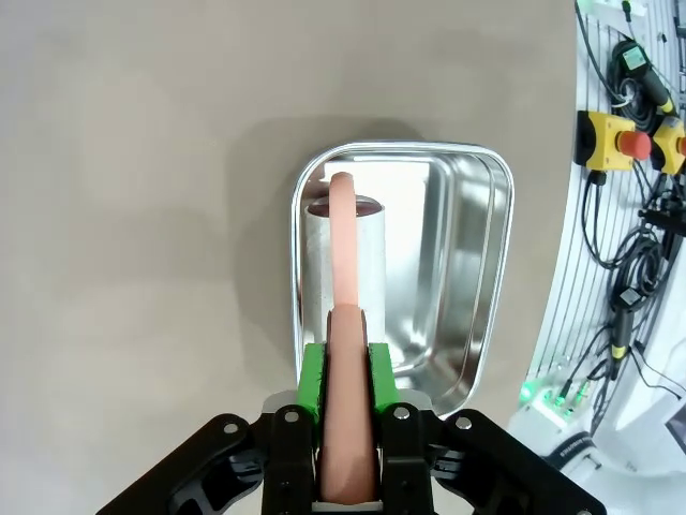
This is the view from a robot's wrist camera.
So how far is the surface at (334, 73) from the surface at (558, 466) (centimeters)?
62.9 cm
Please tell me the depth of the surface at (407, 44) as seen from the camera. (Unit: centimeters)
21.3 cm
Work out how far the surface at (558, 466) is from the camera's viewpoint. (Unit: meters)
0.495 m
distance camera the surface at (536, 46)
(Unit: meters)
0.237 m
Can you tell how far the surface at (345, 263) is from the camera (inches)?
6.4 in
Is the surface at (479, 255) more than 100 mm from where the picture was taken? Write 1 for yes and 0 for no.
1
